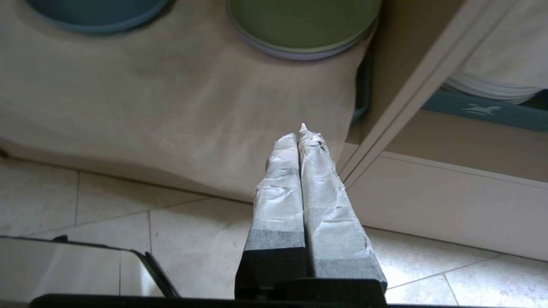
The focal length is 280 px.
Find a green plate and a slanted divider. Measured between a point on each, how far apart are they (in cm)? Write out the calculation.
Green plate: at (299, 21), depth: about 37.3 cm
Slanted divider: at (411, 99), depth: about 29.1 cm
Difference in the image plane: about 16.5 cm
Depth difference = 37.3 - 29.1 = 8.2 cm
Distance = sqrt(difference in the image plane^2 + depth difference^2) = sqrt(16.5^2 + 8.2^2) = 18.4 cm
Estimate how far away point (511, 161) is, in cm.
40.5
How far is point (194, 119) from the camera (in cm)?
38.7
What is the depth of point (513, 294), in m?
0.72
